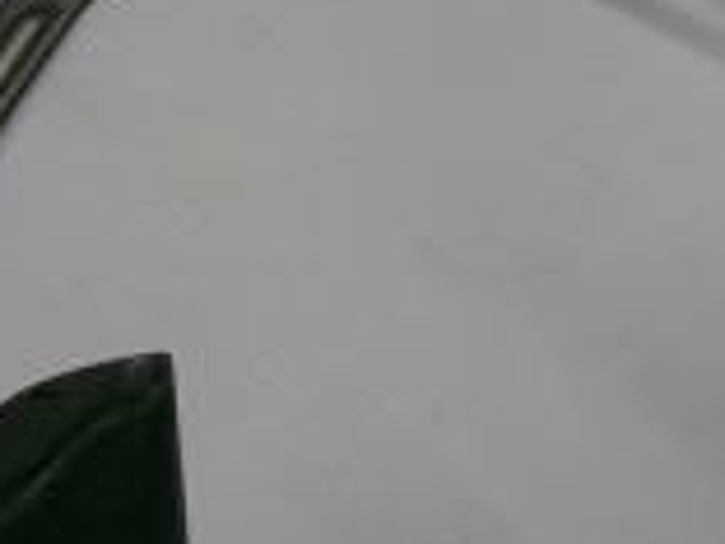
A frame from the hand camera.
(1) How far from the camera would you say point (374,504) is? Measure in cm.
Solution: 17.1
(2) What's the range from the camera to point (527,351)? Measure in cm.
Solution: 18.3
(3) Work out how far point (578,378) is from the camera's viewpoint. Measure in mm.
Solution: 175
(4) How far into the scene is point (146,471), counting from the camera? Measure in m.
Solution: 0.080
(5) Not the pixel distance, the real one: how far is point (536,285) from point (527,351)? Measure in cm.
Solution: 1.6
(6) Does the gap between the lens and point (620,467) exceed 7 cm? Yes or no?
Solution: yes
